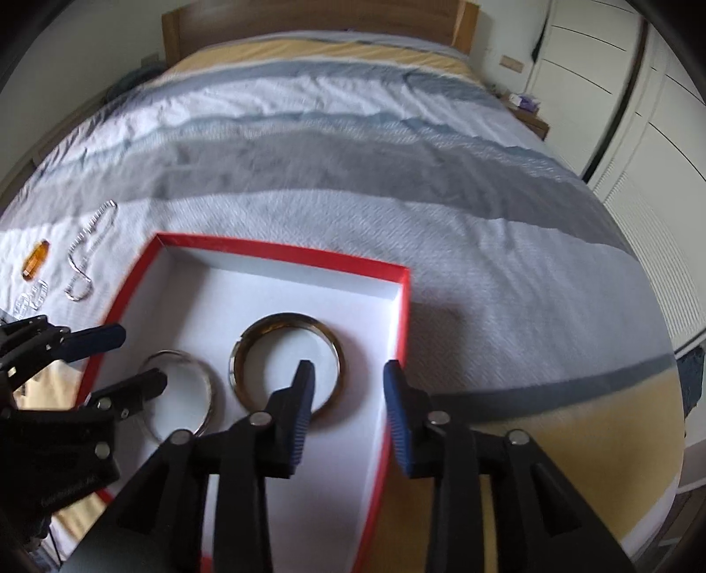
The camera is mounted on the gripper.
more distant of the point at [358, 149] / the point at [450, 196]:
The point at [358, 149]
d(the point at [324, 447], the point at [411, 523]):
3 in
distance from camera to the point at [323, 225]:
9 in
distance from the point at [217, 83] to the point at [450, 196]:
32 in
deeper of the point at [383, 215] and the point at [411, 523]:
The point at [383, 215]
